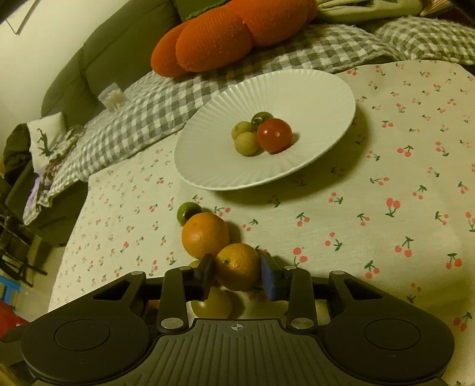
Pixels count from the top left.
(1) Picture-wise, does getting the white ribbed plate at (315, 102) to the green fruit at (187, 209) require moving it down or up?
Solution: Down
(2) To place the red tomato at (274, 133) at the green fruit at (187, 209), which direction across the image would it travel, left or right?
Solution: Left
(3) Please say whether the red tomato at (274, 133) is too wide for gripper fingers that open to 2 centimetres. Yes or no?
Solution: Yes
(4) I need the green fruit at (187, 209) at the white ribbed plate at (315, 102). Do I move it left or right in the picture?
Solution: Right
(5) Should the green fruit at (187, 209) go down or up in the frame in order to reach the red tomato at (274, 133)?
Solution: Up
